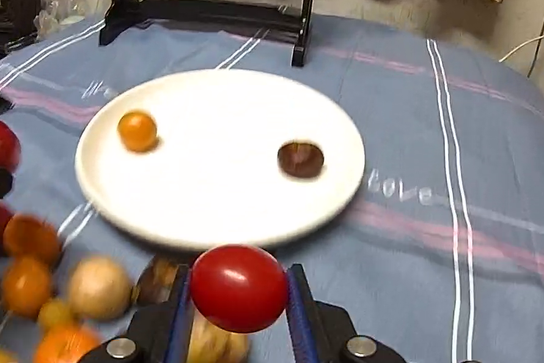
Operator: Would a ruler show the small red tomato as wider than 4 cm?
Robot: no
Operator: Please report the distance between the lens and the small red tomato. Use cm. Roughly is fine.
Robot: around 10 cm
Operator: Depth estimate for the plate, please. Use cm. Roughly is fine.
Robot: around 28 cm
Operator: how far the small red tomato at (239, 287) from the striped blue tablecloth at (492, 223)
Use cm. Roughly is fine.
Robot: around 29 cm
